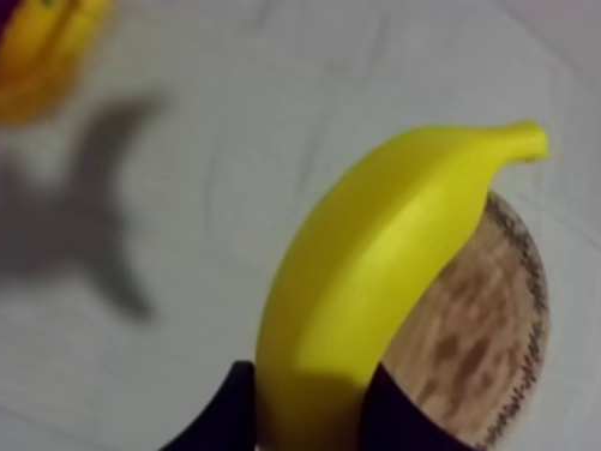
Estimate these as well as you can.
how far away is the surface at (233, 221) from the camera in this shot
34.1 centimeters

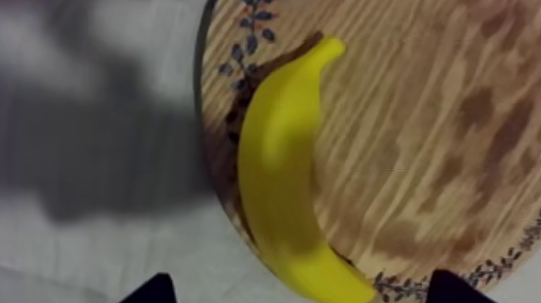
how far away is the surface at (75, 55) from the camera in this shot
18.7 centimeters

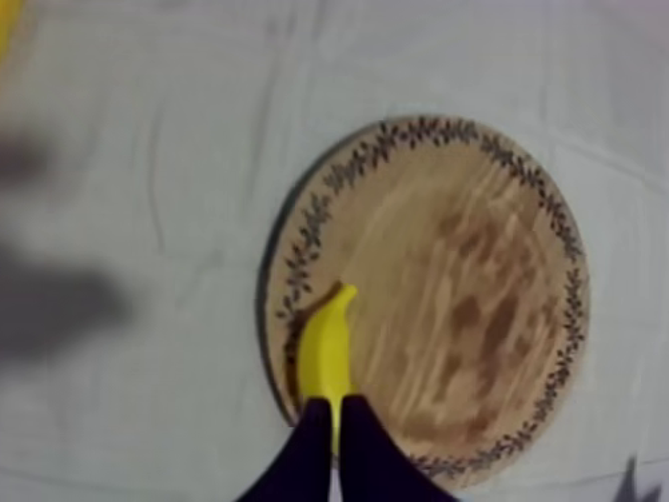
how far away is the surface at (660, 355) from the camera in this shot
52.9 centimeters

